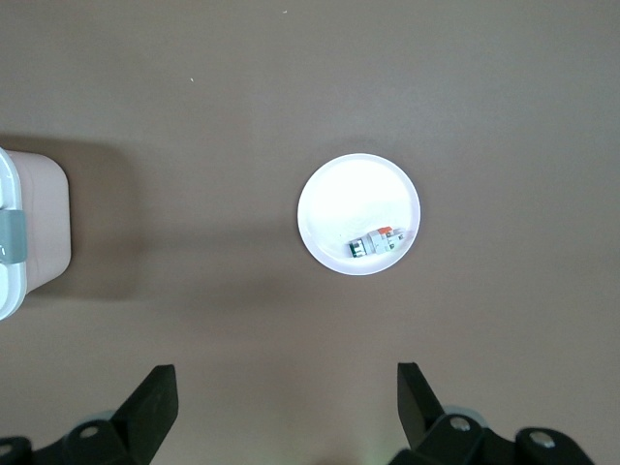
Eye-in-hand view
Query: Measured only along the gripper's pointing direction, how far away from the fingertips is the plate at (349,200)?
[1] 274 millimeters
[2] 422 millimeters
[3] 178 millimeters
[4] 115 millimeters
Result: 2
Query: For alignment with the plate at (349,200), what lateral step should the arm take?
[1] right 72 millimeters
[2] left 72 millimeters
Result: 1
Query: How much do I need to move up or down, in my own frame, to center the gripper on the plate at (349,200)?
[1] down 63 millimeters
[2] up 63 millimeters
Result: 2
